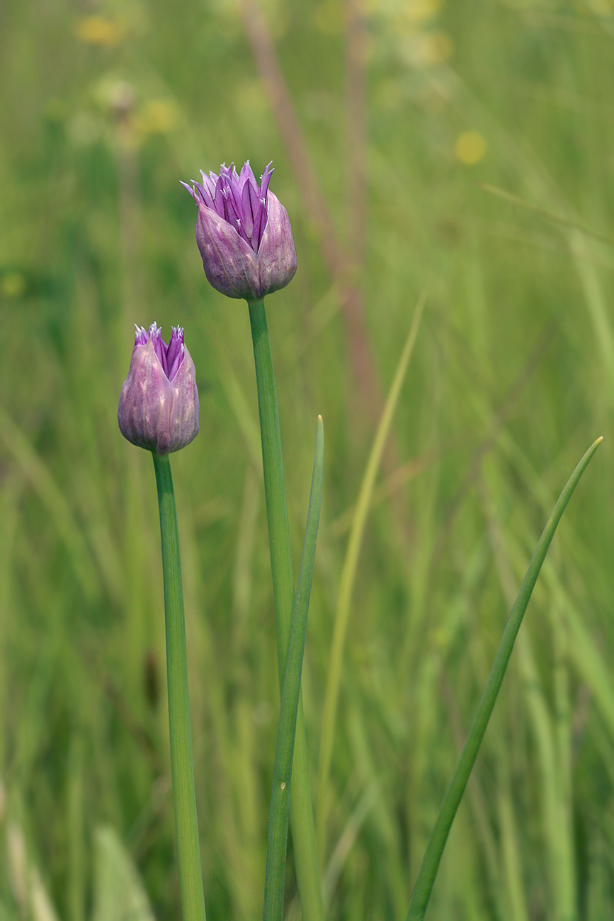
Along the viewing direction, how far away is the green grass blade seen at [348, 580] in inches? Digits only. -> 8.6
